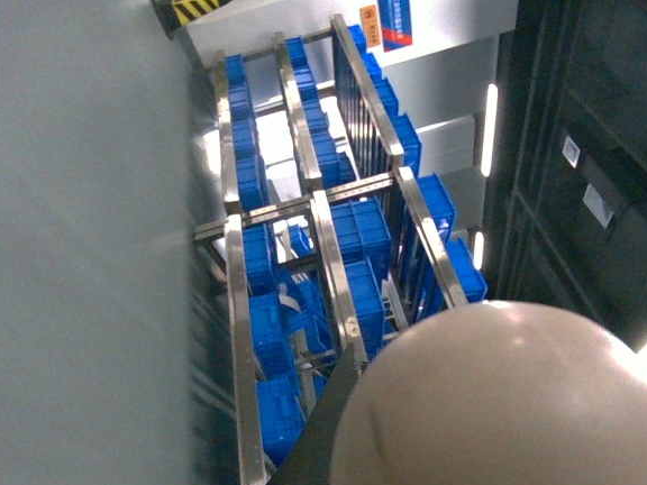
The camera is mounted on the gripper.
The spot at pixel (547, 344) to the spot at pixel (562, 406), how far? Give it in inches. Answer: About 0.5 inches, straight-line.
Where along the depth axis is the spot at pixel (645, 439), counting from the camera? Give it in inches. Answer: The spot at pixel (645, 439) sits about 2.8 inches away.
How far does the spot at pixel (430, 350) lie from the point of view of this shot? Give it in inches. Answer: I'd estimate 3.6 inches.
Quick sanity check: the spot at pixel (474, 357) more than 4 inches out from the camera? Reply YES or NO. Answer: NO.
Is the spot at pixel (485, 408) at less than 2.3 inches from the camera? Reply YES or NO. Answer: NO.
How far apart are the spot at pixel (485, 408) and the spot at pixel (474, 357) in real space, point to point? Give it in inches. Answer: ~0.4 inches
